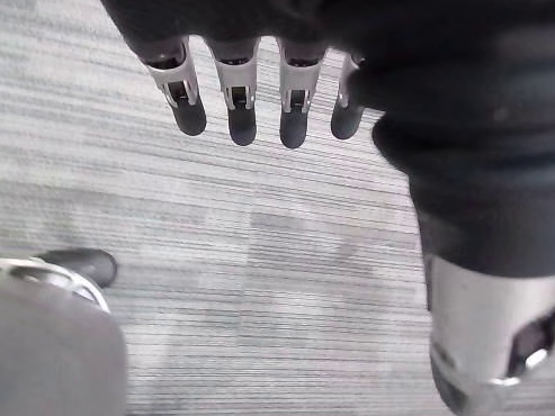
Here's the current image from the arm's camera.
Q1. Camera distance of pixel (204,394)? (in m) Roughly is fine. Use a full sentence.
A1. The distance from the camera to pixel (204,394) is 0.57 metres.

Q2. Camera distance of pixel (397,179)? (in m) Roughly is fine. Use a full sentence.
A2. The distance from the camera to pixel (397,179) is 0.73 metres.

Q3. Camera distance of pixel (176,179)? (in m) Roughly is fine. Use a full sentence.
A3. The distance from the camera to pixel (176,179) is 0.59 metres.

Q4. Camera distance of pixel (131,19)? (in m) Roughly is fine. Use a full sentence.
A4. The distance from the camera to pixel (131,19) is 0.08 metres.

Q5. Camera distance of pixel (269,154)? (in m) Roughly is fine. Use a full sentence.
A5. The distance from the camera to pixel (269,154) is 0.65 metres.

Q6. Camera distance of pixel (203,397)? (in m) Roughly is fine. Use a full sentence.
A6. The distance from the camera to pixel (203,397) is 0.57 metres.

